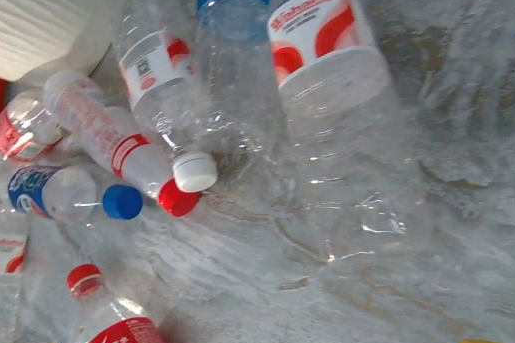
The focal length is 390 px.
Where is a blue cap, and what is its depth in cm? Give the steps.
Pixel: (122, 201)
Edge pixels: (102, 200), (142, 204)
Size in the image = √((142 − 102)² + (204 − 200)²) = 40 px
True size ≈ 3.3 cm
Distance from the camera = focal length × true size ÷ size in the image = 390 × 3.3 ÷ 40 = 32.2 cm
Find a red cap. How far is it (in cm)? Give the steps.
Pixel: (178, 203)
Edge pixels: (160, 190), (192, 208)
Size in the image = √((192 − 160)² + (208 − 190)²) = 37 px
True size ≈ 3.1 cm
Distance from the camera = focal length × true size ÷ size in the image = 390 × 3.1 ÷ 37 = 32.7 cm
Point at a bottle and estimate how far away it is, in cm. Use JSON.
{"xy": [111, 138], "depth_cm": 33.6}
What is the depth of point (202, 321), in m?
0.31
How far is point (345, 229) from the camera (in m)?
0.26
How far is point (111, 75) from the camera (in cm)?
43.6
